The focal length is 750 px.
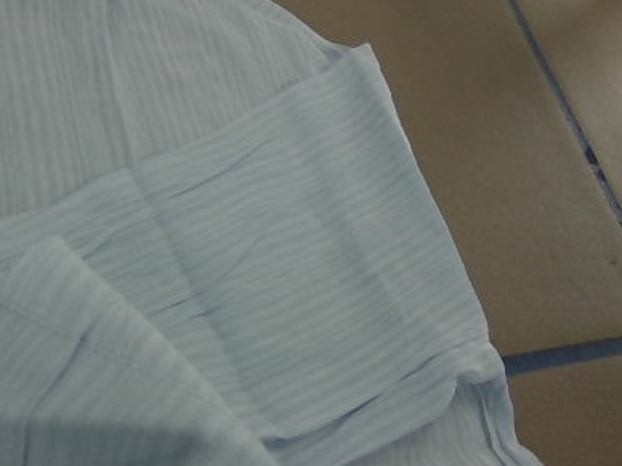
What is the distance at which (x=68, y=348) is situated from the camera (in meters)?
0.215

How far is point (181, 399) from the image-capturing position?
0.212 meters

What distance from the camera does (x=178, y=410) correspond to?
0.686 ft

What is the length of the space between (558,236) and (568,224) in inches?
0.65

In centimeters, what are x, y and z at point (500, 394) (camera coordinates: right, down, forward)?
(8.7, 7.5, 35.8)

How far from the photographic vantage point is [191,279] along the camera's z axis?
296 mm

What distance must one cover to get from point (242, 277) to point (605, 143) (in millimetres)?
355

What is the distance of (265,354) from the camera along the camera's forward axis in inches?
11.73

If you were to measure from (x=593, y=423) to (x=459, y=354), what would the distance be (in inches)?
4.29

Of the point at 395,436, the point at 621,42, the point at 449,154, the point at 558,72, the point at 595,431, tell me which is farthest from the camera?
the point at 621,42

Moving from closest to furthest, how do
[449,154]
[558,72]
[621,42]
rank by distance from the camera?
1. [449,154]
2. [558,72]
3. [621,42]

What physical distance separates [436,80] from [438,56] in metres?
0.024

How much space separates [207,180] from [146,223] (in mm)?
42

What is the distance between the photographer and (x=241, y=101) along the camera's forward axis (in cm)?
36.4

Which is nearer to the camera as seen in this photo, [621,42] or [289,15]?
[289,15]

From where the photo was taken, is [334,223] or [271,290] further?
[334,223]

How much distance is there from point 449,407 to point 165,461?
171 mm

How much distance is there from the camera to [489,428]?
35.1 centimetres

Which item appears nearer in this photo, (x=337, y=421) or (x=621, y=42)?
(x=337, y=421)

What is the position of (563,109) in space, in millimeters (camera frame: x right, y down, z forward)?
(178, -88, 549)

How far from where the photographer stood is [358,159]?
1.274 ft

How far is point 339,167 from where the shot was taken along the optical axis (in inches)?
14.93

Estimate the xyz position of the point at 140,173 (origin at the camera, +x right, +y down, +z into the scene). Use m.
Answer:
(-0.071, -0.025, 0.306)
